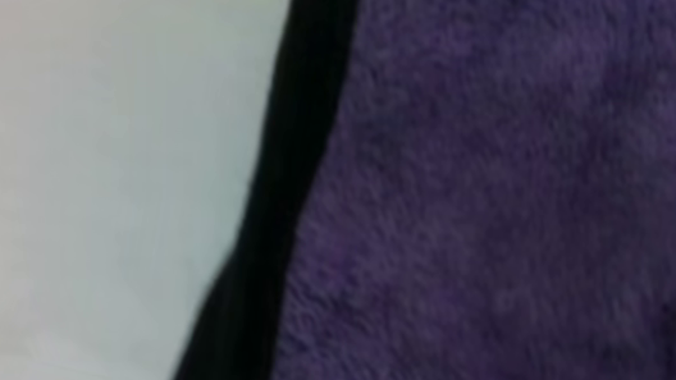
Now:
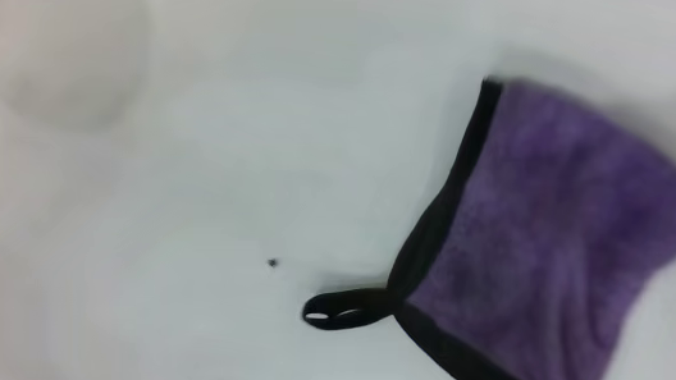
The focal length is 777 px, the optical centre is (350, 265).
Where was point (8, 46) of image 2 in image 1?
out of view
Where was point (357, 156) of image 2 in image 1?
[188, 261]
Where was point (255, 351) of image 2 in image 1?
out of view
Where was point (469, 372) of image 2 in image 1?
out of view
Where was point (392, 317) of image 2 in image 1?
out of view
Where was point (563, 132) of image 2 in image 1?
out of view
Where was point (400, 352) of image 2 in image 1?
out of view
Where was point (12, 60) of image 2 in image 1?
out of view
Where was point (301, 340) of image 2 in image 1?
out of view
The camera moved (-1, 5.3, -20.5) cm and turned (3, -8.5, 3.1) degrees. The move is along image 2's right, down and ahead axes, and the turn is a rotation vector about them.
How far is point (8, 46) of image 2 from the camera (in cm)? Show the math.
Same point in image 1: out of view, so can't triangulate
Depth by eye: about 36.1 cm
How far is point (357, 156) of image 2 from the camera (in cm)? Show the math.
Same point in image 1: (188, 261)
Lens distortion: small
Corrected for the turn = (188, 261) rotated by (-3, 8.5, -3.1) degrees = (306, 307)
Shift in y = 307 - 156 = 151 px
Pixels from centre = 307 - 265 = 42 px
Depth = (focal length * move down - pixels from centre * move ahead) / shift = (777 * 5.3 - 42 * (-20.5)) / 151 = (4118.1 - (-861)) / 151 = 4979.1 / 151 = 33.0 cm
